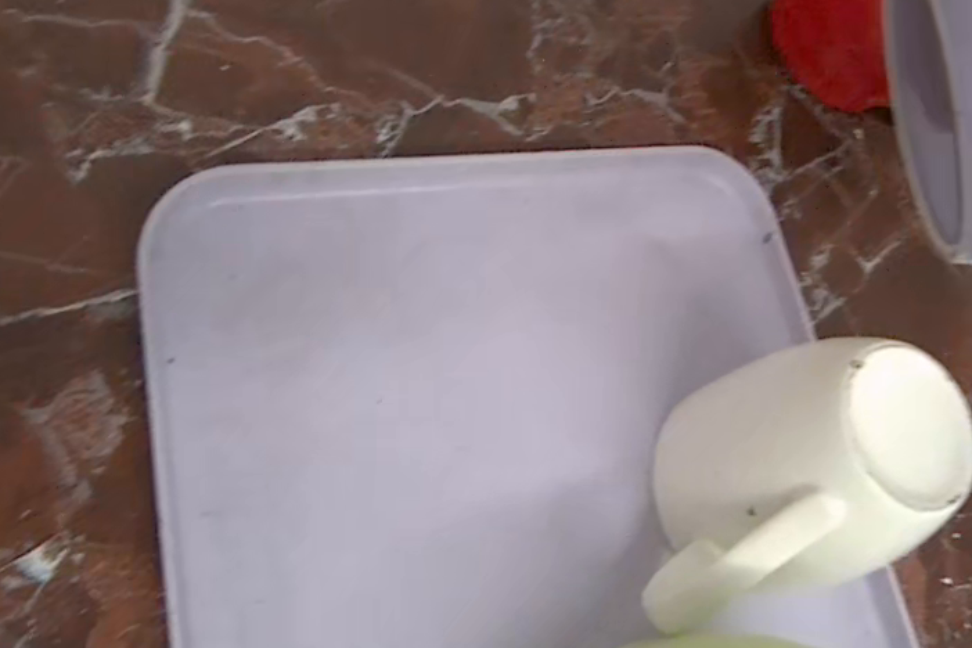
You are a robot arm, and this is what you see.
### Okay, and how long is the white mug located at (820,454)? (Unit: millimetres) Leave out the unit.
118

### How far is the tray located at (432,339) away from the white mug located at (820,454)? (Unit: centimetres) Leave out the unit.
14.7

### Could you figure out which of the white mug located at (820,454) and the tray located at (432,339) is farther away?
tray

